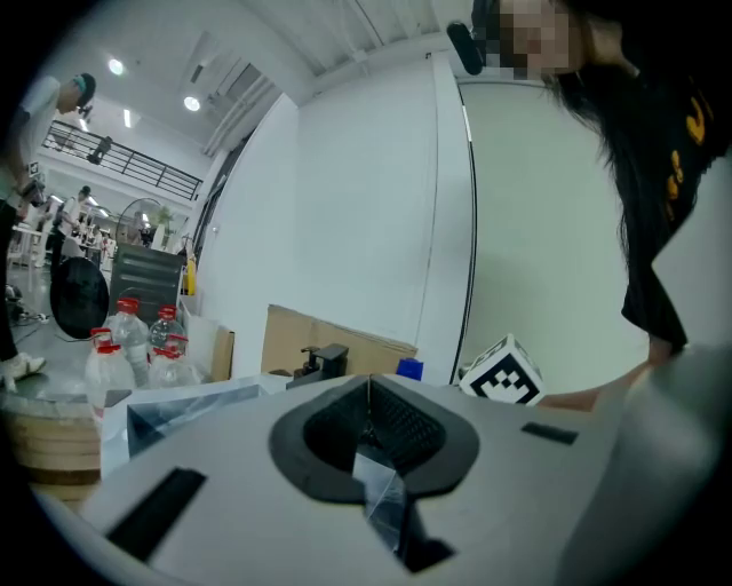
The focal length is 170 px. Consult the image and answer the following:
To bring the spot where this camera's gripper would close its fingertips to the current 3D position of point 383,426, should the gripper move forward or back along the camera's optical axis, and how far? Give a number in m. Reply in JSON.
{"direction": "back", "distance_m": 0.025}

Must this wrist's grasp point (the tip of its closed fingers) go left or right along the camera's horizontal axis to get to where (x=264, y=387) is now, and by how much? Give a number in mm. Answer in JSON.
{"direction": "left", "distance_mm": 283}

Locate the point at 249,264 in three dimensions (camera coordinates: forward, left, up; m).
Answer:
(0.816, 0.624, 0.137)

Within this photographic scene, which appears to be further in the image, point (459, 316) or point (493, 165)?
point (493, 165)

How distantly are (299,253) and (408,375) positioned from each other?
1.828 feet

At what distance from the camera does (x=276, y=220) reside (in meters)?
0.760

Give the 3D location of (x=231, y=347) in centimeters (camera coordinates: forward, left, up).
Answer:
(79.3, 75.4, -31.9)

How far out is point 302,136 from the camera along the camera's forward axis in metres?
0.850

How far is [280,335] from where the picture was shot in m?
0.590

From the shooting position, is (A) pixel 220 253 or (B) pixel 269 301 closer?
(B) pixel 269 301

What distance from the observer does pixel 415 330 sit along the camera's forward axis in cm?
38.7

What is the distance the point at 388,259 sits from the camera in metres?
0.453

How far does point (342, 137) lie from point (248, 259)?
0.788 metres

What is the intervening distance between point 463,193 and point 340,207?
15.56 inches

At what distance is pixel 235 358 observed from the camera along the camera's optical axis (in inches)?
30.63

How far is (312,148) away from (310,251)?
65.0cm

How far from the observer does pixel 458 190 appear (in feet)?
1.245

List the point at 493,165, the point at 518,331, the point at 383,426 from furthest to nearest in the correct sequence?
1. the point at 493,165
2. the point at 518,331
3. the point at 383,426

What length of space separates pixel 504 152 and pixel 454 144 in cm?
36.5

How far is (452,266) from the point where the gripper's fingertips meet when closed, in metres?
0.337

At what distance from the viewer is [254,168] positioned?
1144 millimetres

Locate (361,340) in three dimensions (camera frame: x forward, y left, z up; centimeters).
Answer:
(43.2, 1.2, -12.9)

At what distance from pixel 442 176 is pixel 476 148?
1.431ft

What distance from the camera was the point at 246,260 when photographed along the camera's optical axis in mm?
846

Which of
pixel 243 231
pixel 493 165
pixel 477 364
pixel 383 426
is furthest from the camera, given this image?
pixel 243 231

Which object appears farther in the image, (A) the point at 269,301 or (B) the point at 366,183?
(A) the point at 269,301

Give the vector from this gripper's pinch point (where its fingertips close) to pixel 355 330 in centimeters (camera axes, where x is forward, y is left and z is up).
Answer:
(34.5, 3.9, -5.4)
